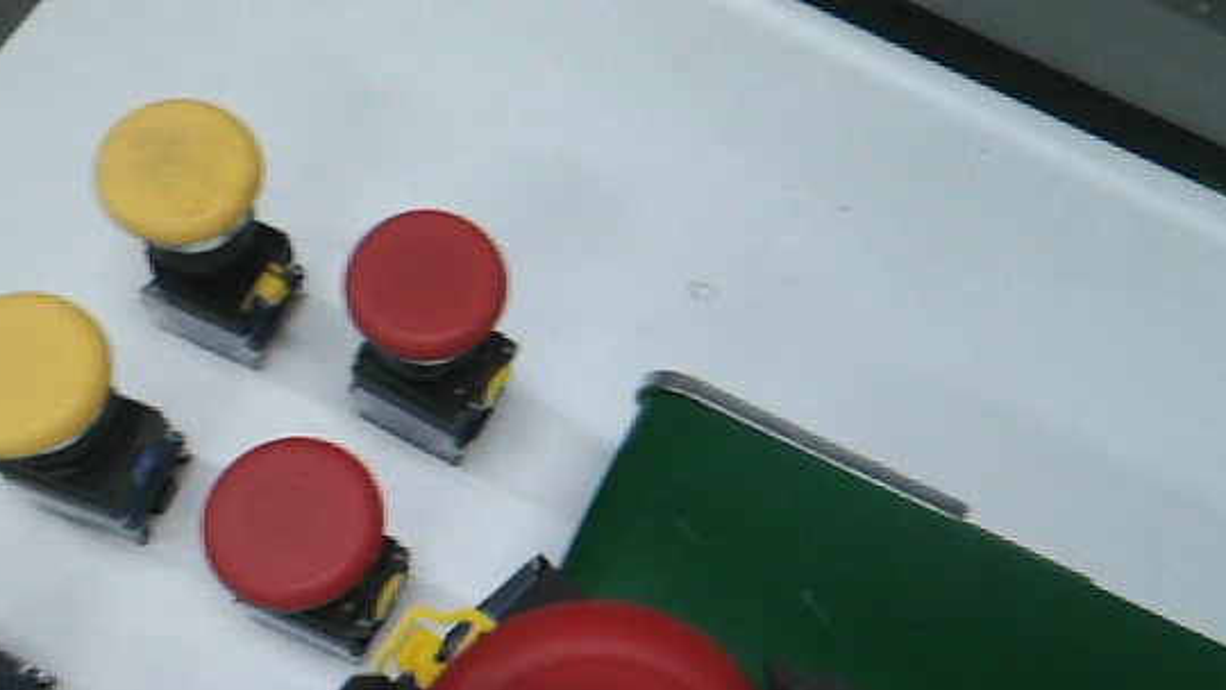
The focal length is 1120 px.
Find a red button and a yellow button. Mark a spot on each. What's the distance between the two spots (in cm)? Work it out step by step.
Red button: at (427, 273), depth ≈ 26.2 cm
Yellow button: at (180, 164), depth ≈ 26.4 cm
Difference across the image ≈ 6.3 cm
Depth difference = 26.4 - 26.2 = 0.2 cm
Distance = √(difference across the image² + depth difference²) = √(6.3² + 0.2²) = 6.3 cm
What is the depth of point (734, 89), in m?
0.38
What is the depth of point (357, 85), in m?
0.36
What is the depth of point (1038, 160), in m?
0.38
